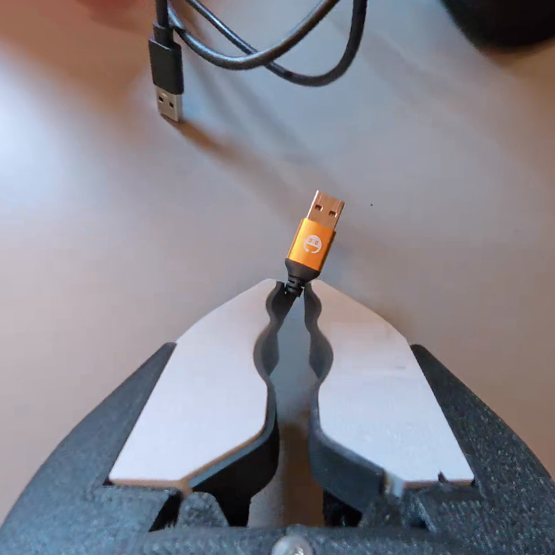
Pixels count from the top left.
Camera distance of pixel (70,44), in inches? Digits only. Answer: 7.3
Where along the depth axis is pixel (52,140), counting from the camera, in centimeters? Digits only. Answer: 17.0
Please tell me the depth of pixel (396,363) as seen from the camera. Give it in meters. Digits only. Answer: 0.086
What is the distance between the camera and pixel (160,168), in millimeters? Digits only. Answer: 176
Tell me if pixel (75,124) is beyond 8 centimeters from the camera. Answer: Yes
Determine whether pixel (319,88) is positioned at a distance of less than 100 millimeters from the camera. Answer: No
